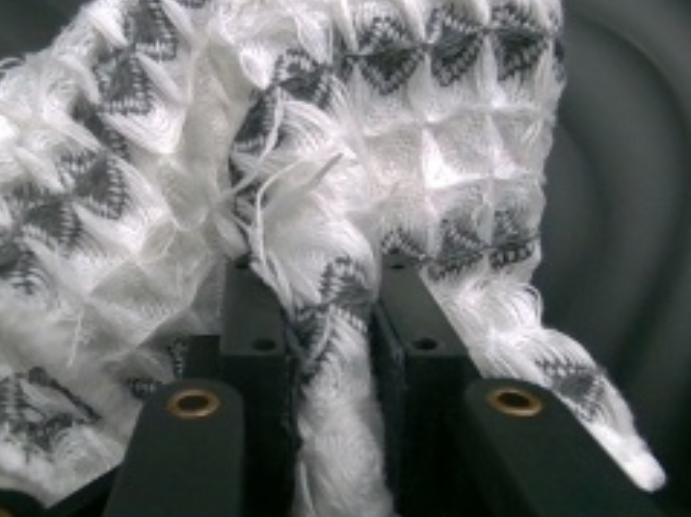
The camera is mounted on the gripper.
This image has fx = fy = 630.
Of the surface at column 380, row 99 and the surface at column 313, row 443, the camera is farther from the surface at column 380, row 99.
The distance between the lens and the surface at column 406, row 67 is 10.8 centimetres.
Measured from the camera, the surface at column 59, row 423 is 9.6 centimetres away.
Along the camera's viewing axis, the surface at column 371, row 486 is 8.3 centimetres out.
The surface at column 169, row 203 has a depth from the camera of 10.2 centimetres.
